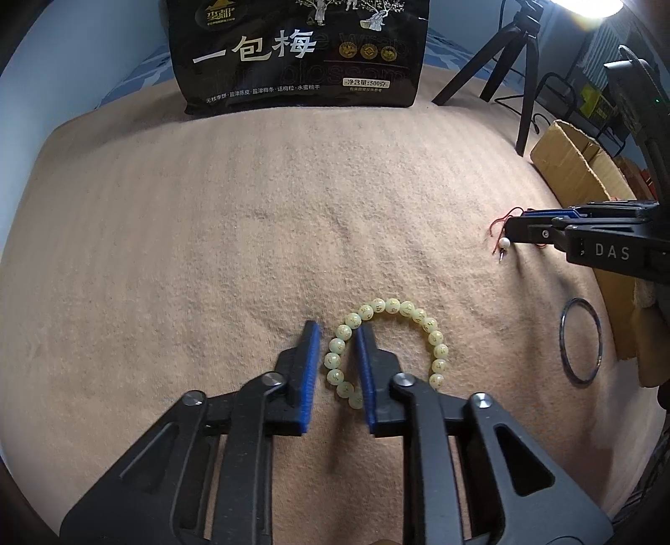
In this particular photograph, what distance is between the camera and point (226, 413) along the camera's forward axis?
6.3cm

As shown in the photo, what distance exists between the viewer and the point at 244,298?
4.84 inches

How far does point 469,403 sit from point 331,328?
73 mm

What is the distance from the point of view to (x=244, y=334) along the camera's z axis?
11.5 cm

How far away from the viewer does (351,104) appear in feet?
0.711

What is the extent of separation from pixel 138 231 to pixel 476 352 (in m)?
0.218

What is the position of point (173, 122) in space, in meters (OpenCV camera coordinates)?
(-0.159, -0.139, 0.187)

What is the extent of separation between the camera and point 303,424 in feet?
0.201

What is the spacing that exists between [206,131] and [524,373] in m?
0.297

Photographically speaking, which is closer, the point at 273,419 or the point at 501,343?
the point at 273,419

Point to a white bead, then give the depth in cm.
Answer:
[505, 242], 15.1 cm

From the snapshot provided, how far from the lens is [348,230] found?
0.483 feet

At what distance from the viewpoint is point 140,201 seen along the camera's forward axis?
0.468ft

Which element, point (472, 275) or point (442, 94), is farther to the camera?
point (442, 94)

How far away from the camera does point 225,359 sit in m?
0.108

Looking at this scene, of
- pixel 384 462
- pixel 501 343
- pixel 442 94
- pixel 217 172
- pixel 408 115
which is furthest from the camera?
pixel 442 94

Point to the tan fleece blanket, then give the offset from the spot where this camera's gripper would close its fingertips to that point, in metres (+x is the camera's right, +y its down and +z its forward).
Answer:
[210, 252], offset (-0.070, -0.041, 0.001)

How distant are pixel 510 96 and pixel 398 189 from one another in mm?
442

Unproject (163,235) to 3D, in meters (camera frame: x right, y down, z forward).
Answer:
(-0.106, -0.018, 0.133)

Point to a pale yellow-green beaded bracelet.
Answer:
(387,348)

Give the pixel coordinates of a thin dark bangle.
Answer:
(581, 341)
